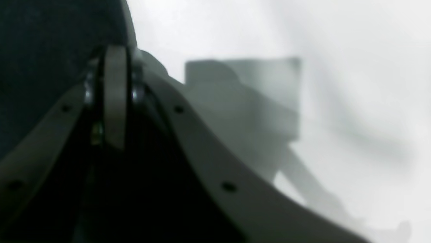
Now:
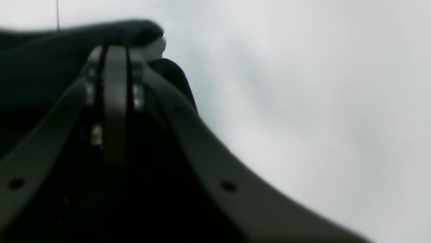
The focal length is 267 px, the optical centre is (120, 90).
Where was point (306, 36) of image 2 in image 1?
out of view
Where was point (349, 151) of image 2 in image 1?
out of view
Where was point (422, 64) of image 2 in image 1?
out of view
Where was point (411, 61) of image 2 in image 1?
out of view
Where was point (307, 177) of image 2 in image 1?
out of view
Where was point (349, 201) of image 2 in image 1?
out of view
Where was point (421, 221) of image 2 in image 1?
out of view
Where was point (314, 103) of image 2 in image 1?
out of view
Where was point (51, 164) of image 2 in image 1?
on the gripper
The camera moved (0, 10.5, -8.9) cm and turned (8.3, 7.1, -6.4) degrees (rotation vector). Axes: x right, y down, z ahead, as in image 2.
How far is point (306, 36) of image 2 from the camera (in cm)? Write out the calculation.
Match in image 1: out of view, so can't triangulate
Depth ~ 22.5 cm
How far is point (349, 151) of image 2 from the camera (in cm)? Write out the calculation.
Match in image 1: out of view, so can't triangulate
Depth ~ 21.7 cm
